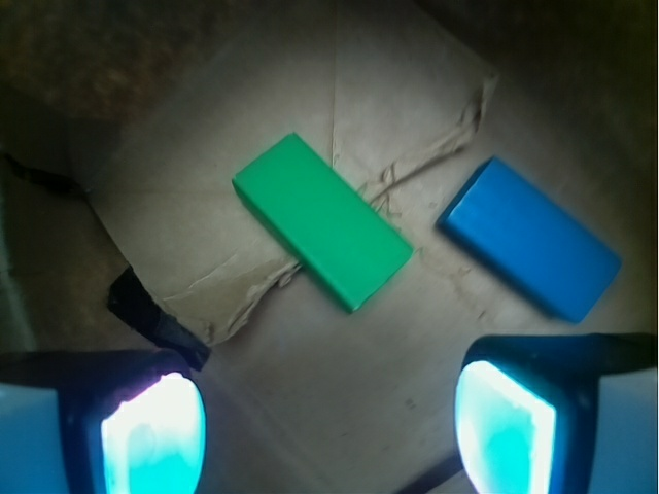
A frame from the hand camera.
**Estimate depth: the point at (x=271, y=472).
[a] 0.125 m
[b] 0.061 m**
a

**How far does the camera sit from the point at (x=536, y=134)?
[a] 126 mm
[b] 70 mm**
a

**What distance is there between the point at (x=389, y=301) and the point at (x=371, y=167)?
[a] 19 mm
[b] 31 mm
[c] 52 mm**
c

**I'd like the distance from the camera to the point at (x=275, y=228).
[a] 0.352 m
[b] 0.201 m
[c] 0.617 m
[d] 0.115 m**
d

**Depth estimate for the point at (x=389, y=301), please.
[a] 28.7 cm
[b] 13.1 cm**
b

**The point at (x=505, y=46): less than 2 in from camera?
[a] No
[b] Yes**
a

